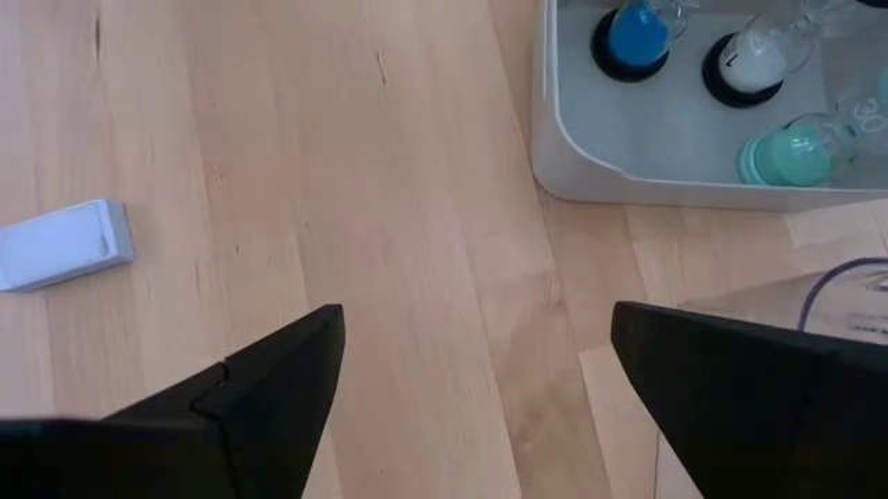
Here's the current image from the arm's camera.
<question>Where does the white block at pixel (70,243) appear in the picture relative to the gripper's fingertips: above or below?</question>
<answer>above</answer>
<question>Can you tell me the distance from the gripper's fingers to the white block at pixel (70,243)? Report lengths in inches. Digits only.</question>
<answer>9.7</answer>
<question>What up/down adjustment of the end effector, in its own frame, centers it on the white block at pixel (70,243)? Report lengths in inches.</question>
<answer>1.0 down</answer>
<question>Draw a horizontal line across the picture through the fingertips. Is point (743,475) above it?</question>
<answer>no</answer>
